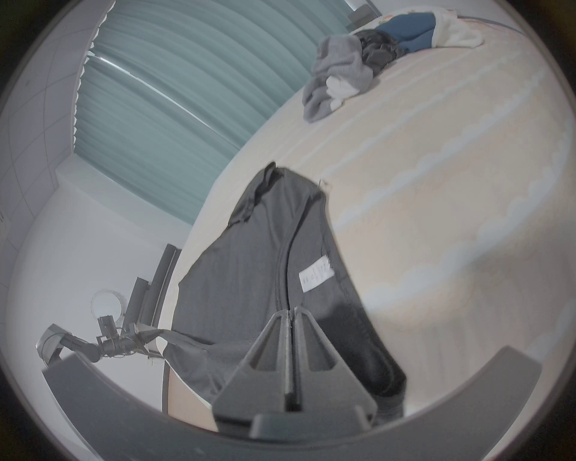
**Question:** Looking at this photo, is the spot at column 337, row 102 farther from the camera than the spot at column 395, row 242? Answer yes or no.
**Answer:** yes

**Question:** what is distance between the spot at column 398, row 304 and the spot at column 249, row 91
No need to be exact.
**Answer:** 65 in

**Question:** Estimate the distance from the camera to the spot at column 249, row 91. No need to be exact.
**Answer:** 42 in

